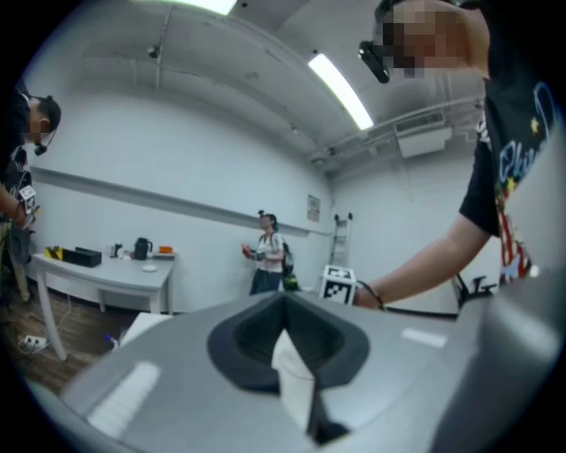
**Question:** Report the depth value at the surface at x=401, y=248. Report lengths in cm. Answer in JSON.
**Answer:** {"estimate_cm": 193.4}

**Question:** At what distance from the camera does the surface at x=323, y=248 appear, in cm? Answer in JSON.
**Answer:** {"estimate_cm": 303.5}

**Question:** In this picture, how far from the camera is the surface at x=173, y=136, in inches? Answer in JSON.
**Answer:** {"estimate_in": 48.0}

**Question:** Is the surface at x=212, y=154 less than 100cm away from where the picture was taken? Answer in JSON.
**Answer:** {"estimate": false}

